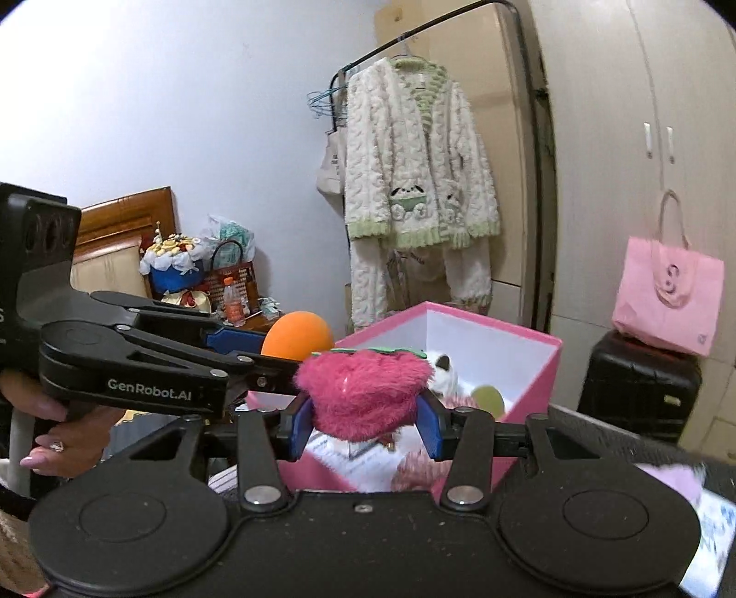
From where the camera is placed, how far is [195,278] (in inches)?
44.77

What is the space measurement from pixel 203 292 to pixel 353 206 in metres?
0.65

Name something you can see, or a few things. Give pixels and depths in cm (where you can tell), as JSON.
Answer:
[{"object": "purple plush", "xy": [675, 479]}, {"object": "fluffy pink strawberry plush", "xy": [364, 390], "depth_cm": 12.4}, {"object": "black suitcase", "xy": [638, 386], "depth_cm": 64.9}, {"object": "tissue pack", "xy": [709, 537]}, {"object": "orange toy", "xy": [299, 339], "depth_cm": 18.9}]

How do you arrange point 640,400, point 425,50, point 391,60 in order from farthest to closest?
point 425,50, point 391,60, point 640,400

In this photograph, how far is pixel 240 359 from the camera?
145mm

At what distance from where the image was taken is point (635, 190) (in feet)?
2.24

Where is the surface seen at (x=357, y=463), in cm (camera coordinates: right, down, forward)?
(-0.6, 15.4, 34.5)

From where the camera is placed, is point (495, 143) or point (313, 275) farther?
point (313, 275)

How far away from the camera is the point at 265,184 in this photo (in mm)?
1362

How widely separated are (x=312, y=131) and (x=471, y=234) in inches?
34.52

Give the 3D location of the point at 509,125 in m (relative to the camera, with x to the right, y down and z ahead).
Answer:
(0.523, -0.693, 1.003)

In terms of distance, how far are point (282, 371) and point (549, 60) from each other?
3.824 feet

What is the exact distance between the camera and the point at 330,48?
1284 millimetres

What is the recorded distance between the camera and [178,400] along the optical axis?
0.375ft

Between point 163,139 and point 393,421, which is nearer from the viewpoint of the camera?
point 393,421

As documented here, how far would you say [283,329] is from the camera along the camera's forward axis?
0.632 feet

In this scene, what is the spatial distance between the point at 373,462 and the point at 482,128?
1.22 meters

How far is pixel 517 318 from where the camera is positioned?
4.141 ft
